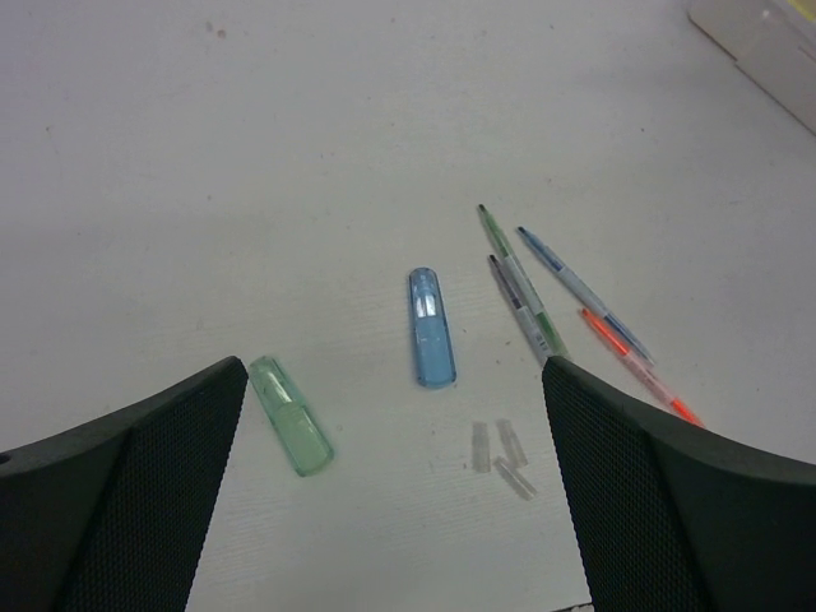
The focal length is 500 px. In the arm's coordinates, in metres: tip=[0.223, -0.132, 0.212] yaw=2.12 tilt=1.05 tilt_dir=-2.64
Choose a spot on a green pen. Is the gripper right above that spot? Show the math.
Green pen: pixel (511, 262)
Where the gripper would land: (372, 405)
Offset right in the picture ≈ 0.101 m
Offset up in the picture ≈ 0.104 m
Picture right, in the arm's axes = (cos(yaw), sin(yaw)) = (cos(2.12), sin(2.12)) = (-0.522, 0.853)
Picture up, in the arm's axes = (-sin(yaw), cos(yaw)) = (-0.853, -0.522)
Move = offset right · picture right + offset up · picture up = 0.101 · (-0.522, 0.853) + 0.104 · (-0.853, -0.522) = (-0.141, 0.032) m
New position = tip + move = (0.223, -0.132) + (-0.141, 0.032) = (0.082, -0.100) m
Distance to move = √((-0.141)² + 0.032²) = 0.145 m
Lined up (within 0.02 m)? 0.145 ≥ 0.02, so no
